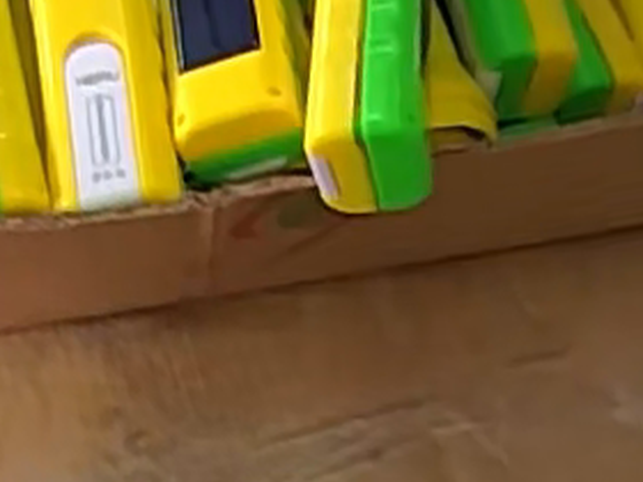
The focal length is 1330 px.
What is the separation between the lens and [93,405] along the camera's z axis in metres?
0.447

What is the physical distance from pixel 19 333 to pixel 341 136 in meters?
0.152

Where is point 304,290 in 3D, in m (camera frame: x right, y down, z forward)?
(-0.006, 0.018, 0.480)

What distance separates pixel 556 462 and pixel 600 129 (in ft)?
0.362

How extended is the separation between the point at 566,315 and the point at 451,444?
7.0 centimetres

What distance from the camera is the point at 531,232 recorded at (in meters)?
0.492

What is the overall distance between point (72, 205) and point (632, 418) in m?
0.203

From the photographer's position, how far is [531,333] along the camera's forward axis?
47.4 centimetres

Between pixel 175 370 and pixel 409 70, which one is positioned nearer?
pixel 409 70

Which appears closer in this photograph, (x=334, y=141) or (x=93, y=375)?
(x=334, y=141)

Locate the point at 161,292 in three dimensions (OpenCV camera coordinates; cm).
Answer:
(-5.5, 1.8, 46.0)

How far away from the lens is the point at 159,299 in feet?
1.521

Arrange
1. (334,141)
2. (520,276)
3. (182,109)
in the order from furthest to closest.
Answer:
(520,276), (182,109), (334,141)

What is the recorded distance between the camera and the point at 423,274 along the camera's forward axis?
0.486 meters

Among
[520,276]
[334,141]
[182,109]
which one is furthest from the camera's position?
[520,276]

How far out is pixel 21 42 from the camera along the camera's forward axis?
0.433 metres

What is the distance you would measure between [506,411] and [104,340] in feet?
0.461

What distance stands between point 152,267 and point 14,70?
0.258 ft

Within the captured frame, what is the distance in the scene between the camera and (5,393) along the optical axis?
1.481 ft

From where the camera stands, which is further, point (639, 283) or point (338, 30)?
point (639, 283)

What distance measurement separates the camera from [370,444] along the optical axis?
0.446 metres

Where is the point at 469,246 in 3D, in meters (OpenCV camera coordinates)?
(0.054, 0.002, 0.489)

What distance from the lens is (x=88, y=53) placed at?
0.428m
